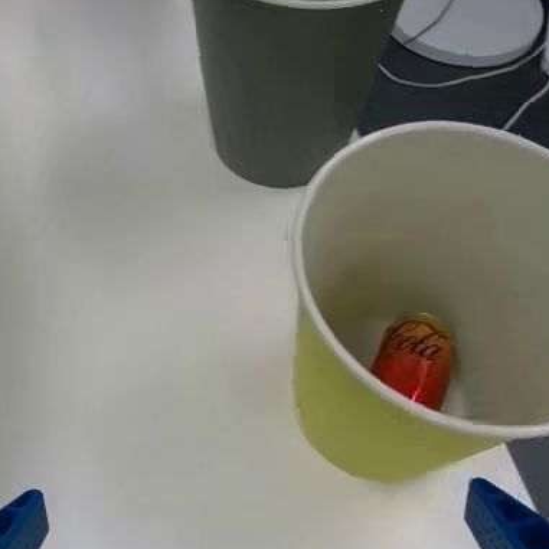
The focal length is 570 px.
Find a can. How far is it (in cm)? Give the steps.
Pixel: (412, 358)
Edges: (383, 341), (451, 372)
Apparent size = √((451 - 383)² + (372 - 341)²) = 75 px
Actual size ≈ 6.1 cm
Depth = focal length · actual size / apparent size = 570 · 6.1 / 75 = 46.4 cm
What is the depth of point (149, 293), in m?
0.562
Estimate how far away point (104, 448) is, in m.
0.488
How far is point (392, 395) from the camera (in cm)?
27.2
